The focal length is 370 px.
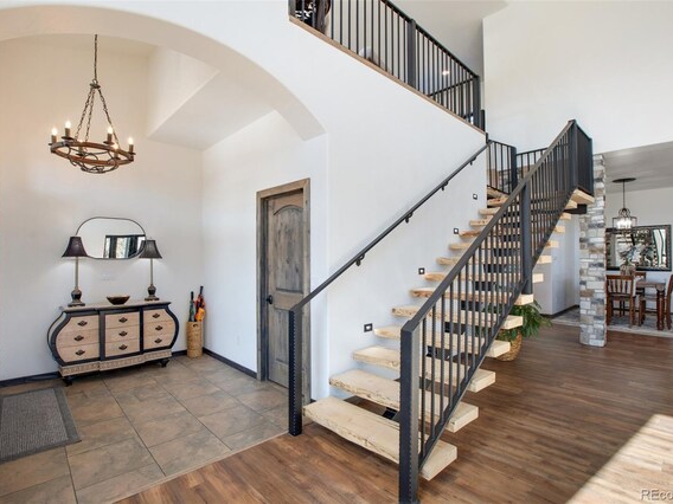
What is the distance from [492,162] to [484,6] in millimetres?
2815

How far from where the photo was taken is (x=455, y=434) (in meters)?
2.82

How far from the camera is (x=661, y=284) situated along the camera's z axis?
679 centimetres

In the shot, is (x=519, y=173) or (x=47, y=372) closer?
(x=47, y=372)

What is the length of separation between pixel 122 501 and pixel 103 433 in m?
1.05

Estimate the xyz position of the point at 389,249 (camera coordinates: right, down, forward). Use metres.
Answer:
(0.54, -0.03, 3.74)

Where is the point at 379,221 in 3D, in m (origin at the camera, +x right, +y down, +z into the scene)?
(0.43, -0.30, 3.64)

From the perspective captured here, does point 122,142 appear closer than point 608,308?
Yes

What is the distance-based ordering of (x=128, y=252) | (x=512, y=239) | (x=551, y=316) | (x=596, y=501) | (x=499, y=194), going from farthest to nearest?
(x=551, y=316)
(x=499, y=194)
(x=128, y=252)
(x=512, y=239)
(x=596, y=501)

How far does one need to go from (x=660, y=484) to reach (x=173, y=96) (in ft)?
17.3

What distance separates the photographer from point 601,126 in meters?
5.64

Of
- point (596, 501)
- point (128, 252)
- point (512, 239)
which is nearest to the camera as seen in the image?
point (596, 501)

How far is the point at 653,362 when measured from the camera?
4673 millimetres

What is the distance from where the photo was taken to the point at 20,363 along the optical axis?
13.6 ft

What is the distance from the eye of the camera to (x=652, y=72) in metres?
5.23

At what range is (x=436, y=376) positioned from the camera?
3.23 meters

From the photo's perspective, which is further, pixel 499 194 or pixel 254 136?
pixel 499 194

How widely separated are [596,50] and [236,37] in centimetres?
592

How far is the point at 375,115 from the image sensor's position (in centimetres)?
365

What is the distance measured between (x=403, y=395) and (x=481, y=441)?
3.91 feet

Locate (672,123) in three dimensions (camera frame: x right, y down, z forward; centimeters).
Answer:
(469, -180, 510)

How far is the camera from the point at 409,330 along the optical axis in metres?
1.93

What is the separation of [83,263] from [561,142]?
19.9 feet
